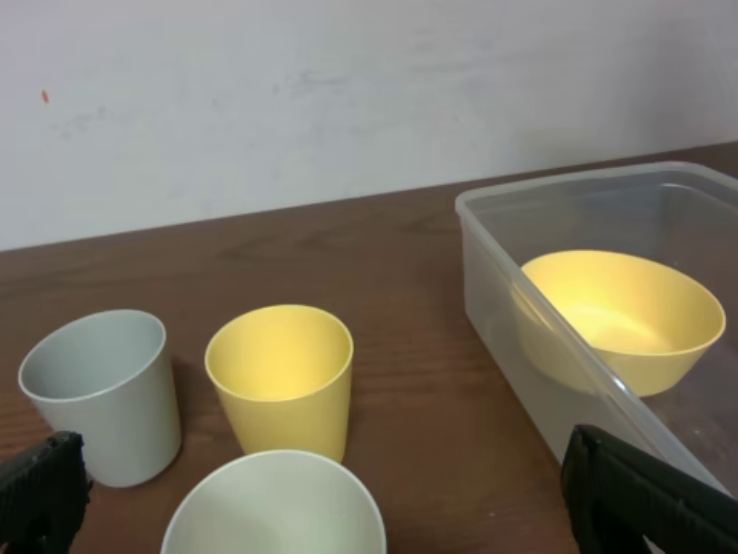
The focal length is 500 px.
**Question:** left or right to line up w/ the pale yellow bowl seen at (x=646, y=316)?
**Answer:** right

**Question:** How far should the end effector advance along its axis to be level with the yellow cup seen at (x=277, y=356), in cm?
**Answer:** About 17.8cm, forward only.

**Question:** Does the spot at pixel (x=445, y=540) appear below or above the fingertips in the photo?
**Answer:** The spot at pixel (x=445, y=540) appears below the fingertips in the photo.

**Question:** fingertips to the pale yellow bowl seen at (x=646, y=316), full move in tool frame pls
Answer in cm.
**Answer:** The gripper should go 23.0cm right, 10.2cm down and 22.6cm forward.

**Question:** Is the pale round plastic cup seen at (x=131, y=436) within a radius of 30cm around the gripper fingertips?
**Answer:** Yes.

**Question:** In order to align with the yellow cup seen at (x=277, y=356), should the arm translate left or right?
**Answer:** Left, judging by the image.

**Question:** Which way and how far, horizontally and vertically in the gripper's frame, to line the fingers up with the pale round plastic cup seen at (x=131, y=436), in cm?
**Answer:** Move 9.7cm left and 12.1cm down.

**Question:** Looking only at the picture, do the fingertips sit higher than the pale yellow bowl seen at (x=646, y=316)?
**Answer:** No.

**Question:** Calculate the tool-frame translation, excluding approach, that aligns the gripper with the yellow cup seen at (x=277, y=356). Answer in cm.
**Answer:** In the end effector's frame, pointing the fingers straight at the yellow cup seen at (x=277, y=356) calls for a shift of 2.2cm left and 10.2cm down.

